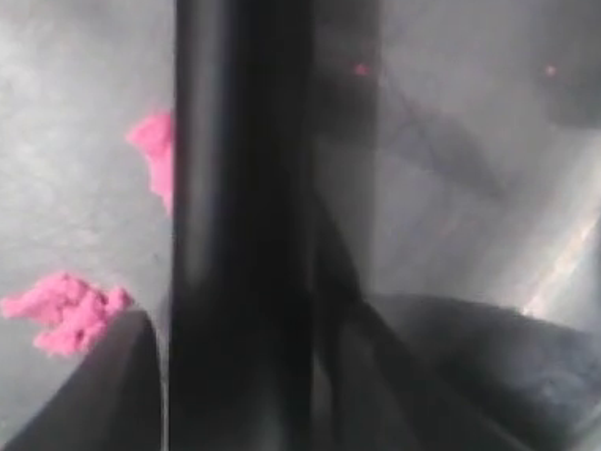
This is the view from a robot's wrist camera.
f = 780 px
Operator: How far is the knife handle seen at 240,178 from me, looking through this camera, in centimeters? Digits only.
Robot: 10.9
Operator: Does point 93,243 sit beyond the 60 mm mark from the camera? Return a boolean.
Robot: True
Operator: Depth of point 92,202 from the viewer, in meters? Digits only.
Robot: 0.122
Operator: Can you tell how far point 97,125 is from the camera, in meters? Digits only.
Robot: 0.119
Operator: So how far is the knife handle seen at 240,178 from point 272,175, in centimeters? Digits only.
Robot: 0.5
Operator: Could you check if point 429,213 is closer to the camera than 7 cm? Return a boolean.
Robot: False
